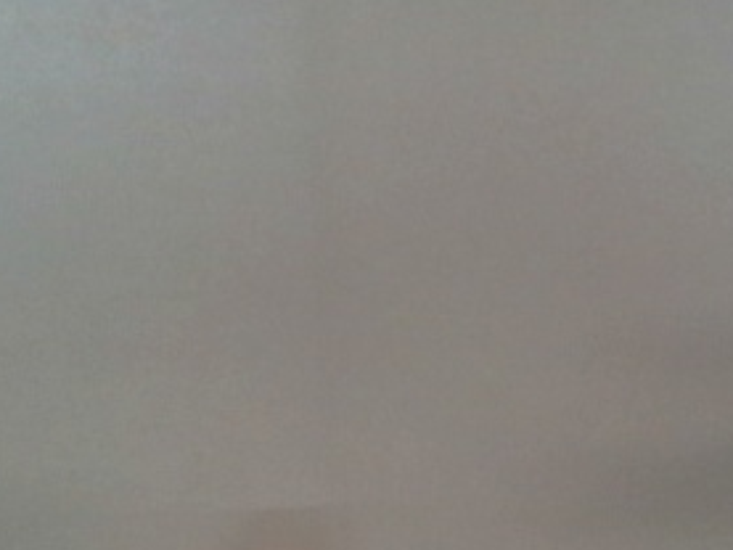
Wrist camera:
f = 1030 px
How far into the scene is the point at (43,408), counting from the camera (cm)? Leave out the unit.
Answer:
60.2
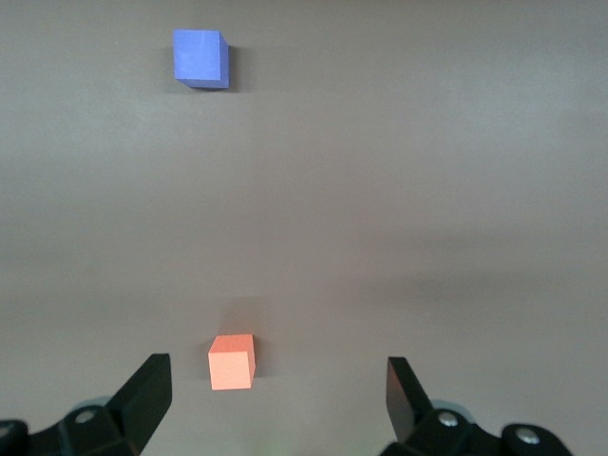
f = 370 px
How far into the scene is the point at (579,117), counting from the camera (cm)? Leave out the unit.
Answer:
55.8
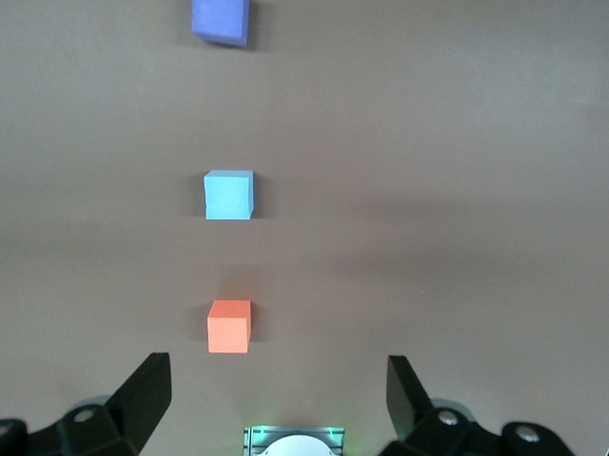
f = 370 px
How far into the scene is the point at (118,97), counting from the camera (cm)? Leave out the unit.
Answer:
51.5
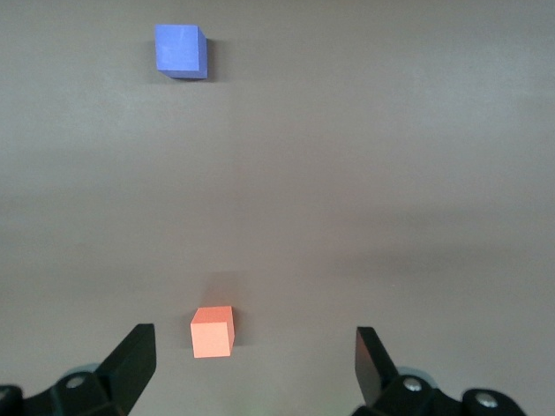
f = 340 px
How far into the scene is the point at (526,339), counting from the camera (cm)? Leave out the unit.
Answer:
63.0
